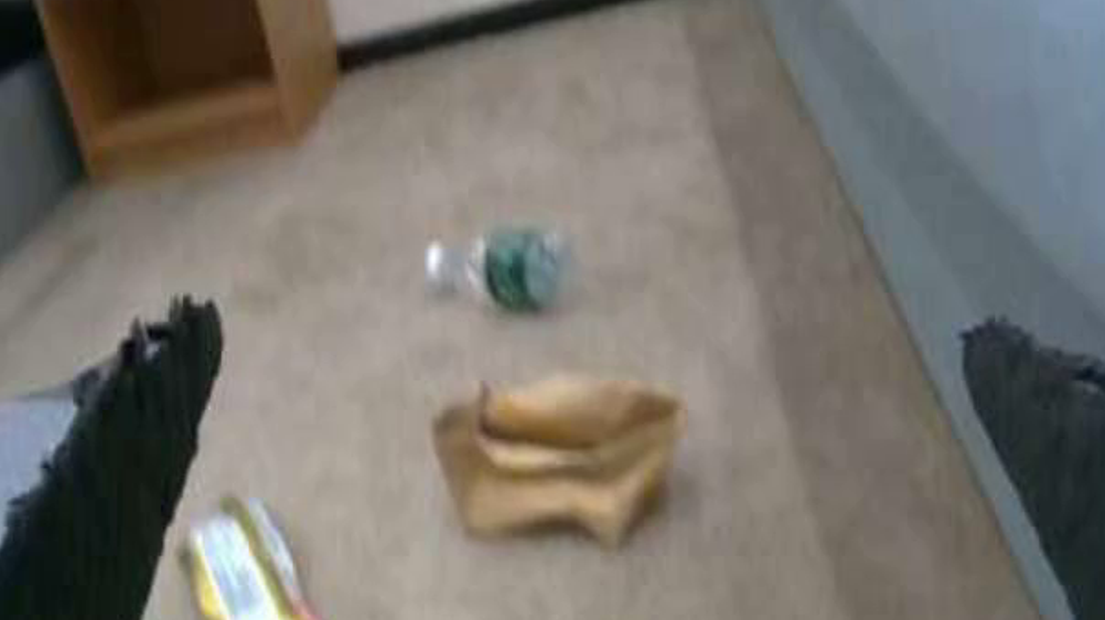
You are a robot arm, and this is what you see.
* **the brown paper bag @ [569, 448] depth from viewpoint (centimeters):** 67.4
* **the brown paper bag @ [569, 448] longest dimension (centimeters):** 17.1
